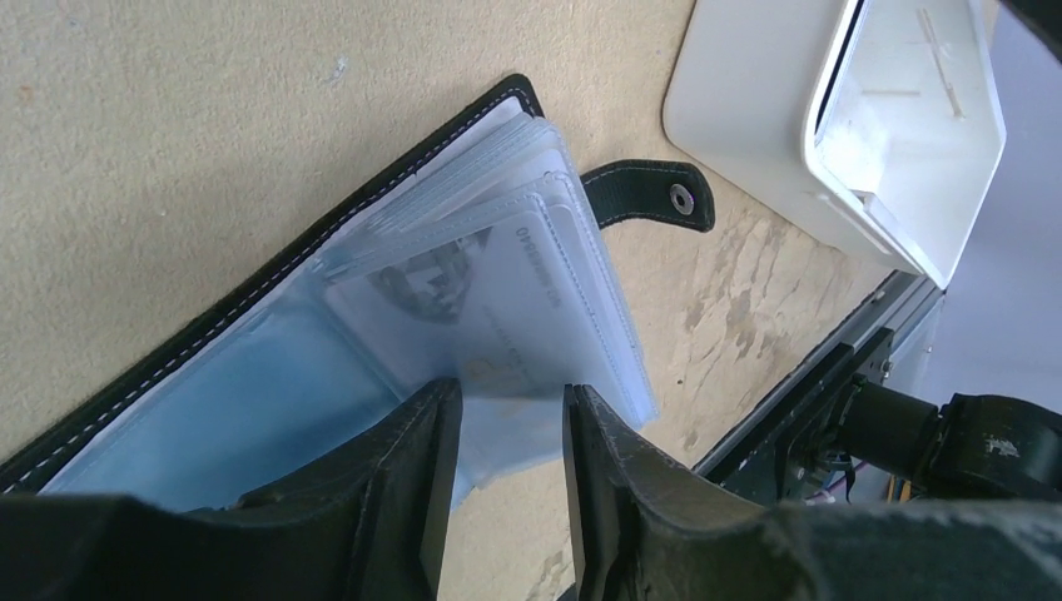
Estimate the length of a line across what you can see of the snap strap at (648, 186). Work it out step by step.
Physical span: about 1.9 cm
Endpoints: (647, 220), (649, 161)
Span in pixels = sqrt((649 - 647)^2 + (220 - 161)^2) = 59 px
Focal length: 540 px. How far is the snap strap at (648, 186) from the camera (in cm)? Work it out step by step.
Distance = focal length * physical span / span in pixels = 540 * 1.9 / 59 = 17.4 cm
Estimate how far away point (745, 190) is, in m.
0.25
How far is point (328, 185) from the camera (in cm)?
12.7
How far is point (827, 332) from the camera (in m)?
0.41
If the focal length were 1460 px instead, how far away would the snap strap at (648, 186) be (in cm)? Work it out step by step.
Distance = focal length * physical span / span in pixels = 1460 * 1.9 / 59 = 47.0 cm
